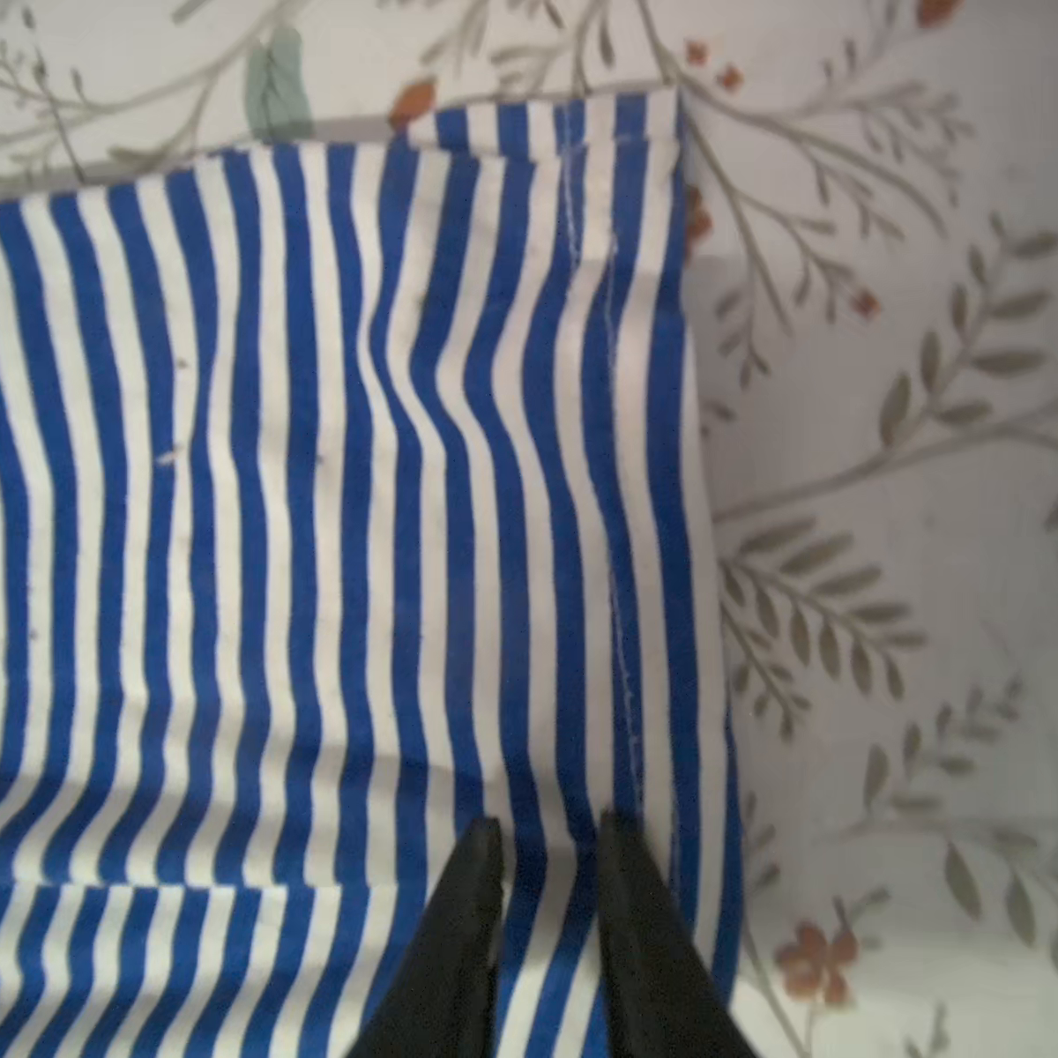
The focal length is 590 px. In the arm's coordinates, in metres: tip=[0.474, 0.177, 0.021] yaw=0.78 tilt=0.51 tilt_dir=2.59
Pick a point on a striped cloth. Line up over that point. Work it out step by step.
Striped cloth: pixel (212, 563)
Where the gripper would land: (546, 845)
Error right in the image ≈ -0.057 m
Error up in the image ≈ 0.044 m
Image right, in the arm's axes = (cos(yaw), sin(yaw)) = (cos(0.78), sin(0.78)) = (0.711, 0.703)
Image up, in the arm's axes = (-sin(yaw), cos(yaw)) = (-0.703, 0.711)
Move = error right * image right + error up * image up = -0.057 * (0.711, 0.703) + 0.044 * (-0.703, 0.711) = (-0.071, -0.009) m
New position = tip + move = (0.474, 0.177) + (-0.071, -0.009) = (0.403, 0.168) m
Length of the move = sqrt((-0.071)^2 + (-0.009)^2) = 0.072 m
Lined up before moving (within 0.02 m)? 0.072 >= 0.02, so no
